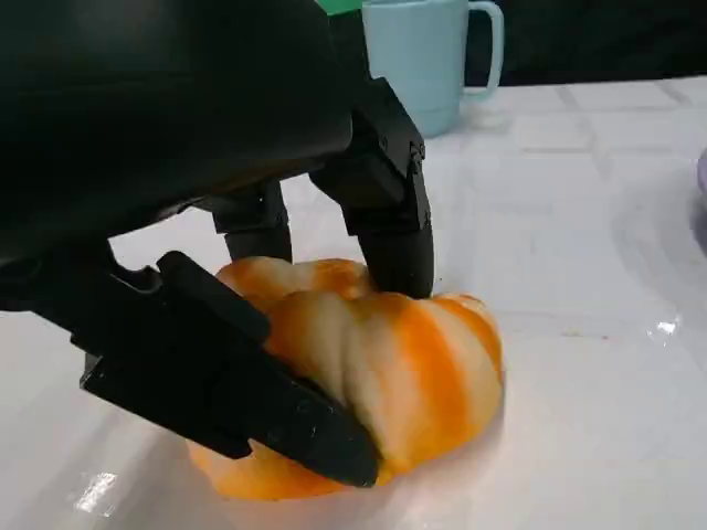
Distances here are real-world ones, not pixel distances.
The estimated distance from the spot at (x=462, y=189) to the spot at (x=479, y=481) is 0.18 meters.
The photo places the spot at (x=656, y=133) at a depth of 0.30 meters.
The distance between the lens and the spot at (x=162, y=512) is 0.13 meters.
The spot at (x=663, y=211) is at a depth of 0.22 meters.
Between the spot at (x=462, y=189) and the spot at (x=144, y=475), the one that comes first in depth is the spot at (x=144, y=475).
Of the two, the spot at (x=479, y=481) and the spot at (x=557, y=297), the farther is the spot at (x=557, y=297).
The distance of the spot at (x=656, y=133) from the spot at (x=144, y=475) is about 0.36 meters.
